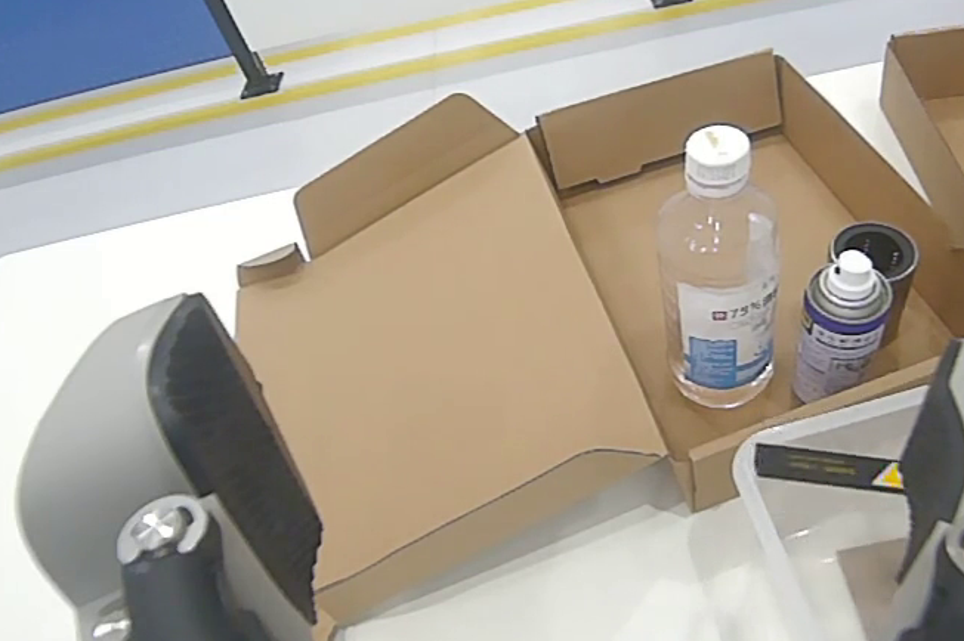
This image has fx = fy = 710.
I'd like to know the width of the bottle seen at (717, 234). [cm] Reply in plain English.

The breadth of the bottle seen at (717, 234) is about 6.1 centimeters.

